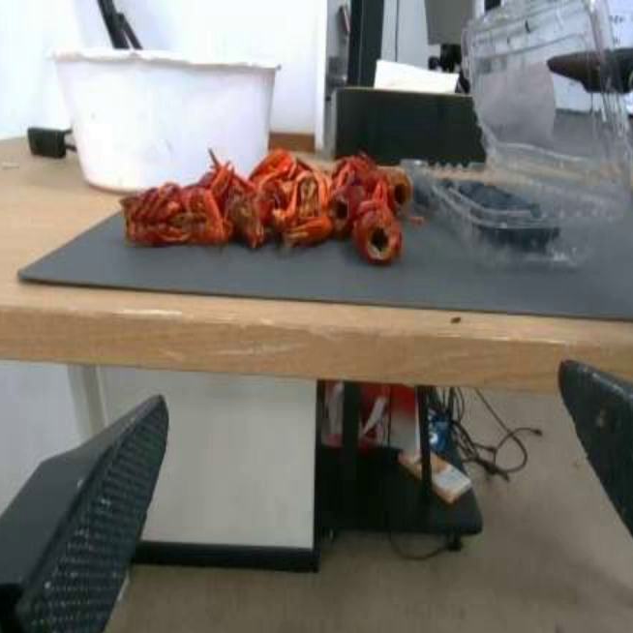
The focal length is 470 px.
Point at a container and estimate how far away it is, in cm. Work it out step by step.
Position in the image: (148, 109)
Edge pixels: (71, 118), (268, 126)
Size in the image = √((268 - 71)² + (126 - 118)²) = 197 px
True size ≈ 18.4 cm
Depth = focal length × true size / size in the image = 470 × 18.4 / 197 = 43.9 cm
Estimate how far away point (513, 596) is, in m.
1.17
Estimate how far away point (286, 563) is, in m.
1.18
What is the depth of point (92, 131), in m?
0.43
